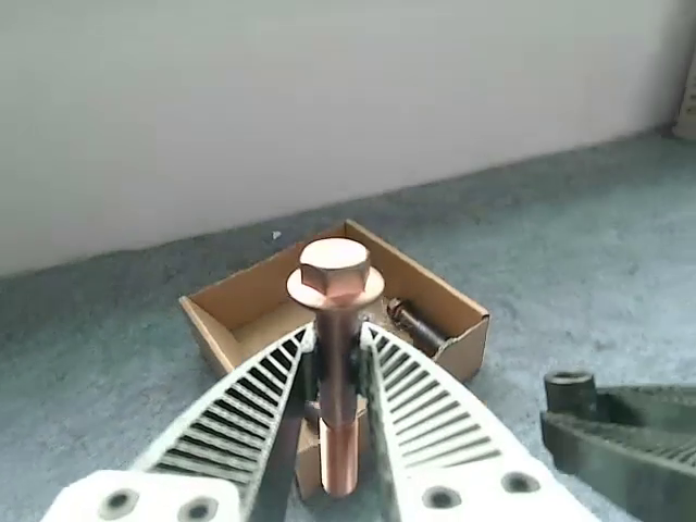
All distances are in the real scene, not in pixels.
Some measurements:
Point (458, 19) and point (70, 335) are 44.1 cm apart.
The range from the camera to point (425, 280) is 35.5 cm.
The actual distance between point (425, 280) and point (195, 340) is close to 18.8 cm.
